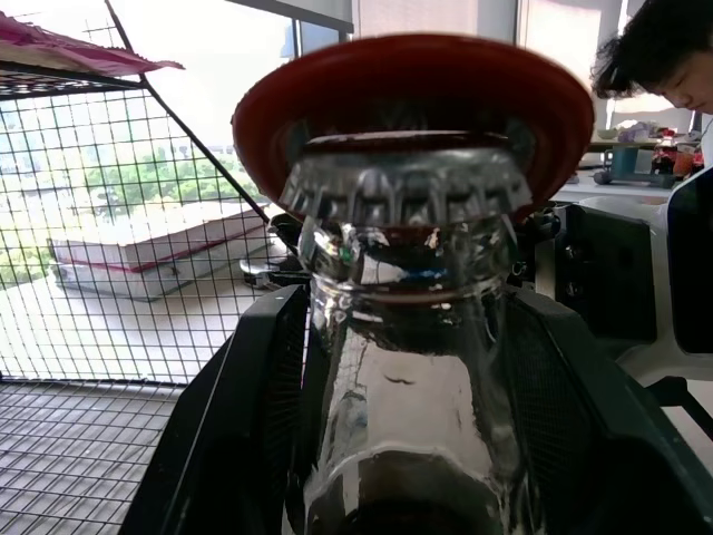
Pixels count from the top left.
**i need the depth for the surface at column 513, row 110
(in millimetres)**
65 mm.

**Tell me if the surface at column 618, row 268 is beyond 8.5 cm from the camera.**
Yes.

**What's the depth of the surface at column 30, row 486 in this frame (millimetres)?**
224 mm.

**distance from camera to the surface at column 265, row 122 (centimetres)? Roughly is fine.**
7 cm.

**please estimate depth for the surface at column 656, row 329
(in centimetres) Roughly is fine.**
13 cm.

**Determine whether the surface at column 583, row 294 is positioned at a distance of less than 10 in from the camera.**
Yes.

